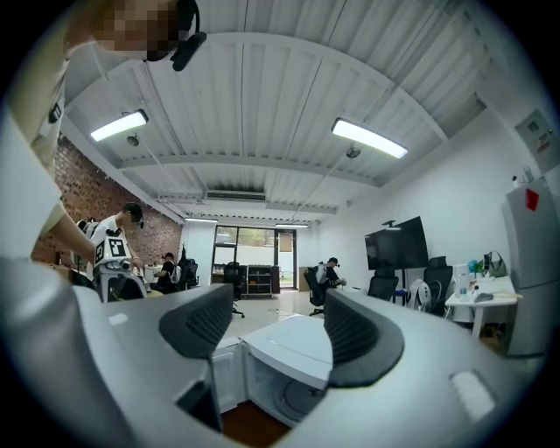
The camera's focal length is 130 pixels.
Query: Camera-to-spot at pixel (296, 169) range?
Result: Approx. 2.28 m.
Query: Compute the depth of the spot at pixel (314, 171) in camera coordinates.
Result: Approx. 2.33 m.
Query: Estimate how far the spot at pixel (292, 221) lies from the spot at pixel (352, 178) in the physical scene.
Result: Approx. 2.43 m.
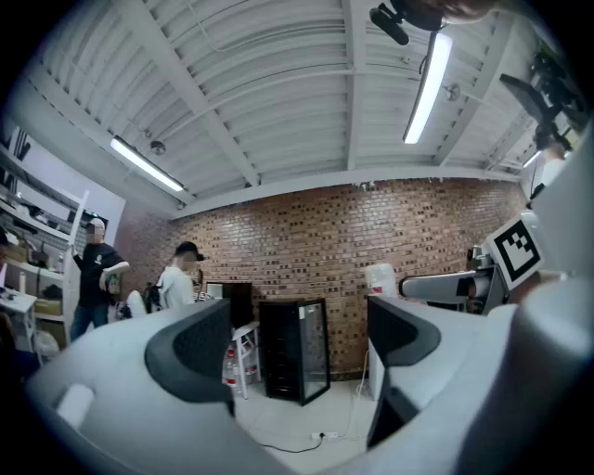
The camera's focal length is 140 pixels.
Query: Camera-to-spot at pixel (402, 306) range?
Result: Approx. 0.06 m.
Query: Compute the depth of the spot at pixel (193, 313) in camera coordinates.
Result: Approx. 0.05 m.
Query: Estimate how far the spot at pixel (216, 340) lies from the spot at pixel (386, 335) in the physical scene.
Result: Approx. 0.09 m.
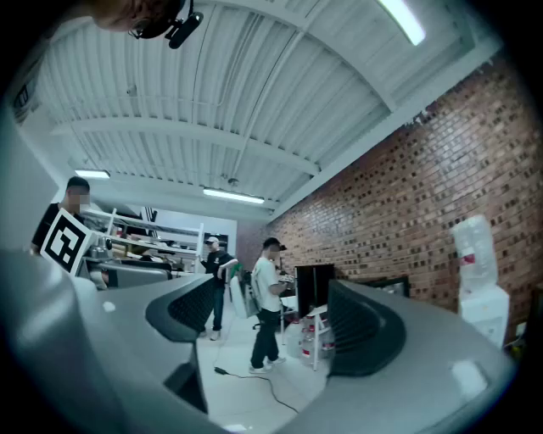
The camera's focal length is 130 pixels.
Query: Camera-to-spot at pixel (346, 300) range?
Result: Approx. 0.06 m.
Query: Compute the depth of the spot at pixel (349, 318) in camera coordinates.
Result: Approx. 0.05 m.
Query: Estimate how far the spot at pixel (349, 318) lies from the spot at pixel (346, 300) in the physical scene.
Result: Approx. 0.01 m.
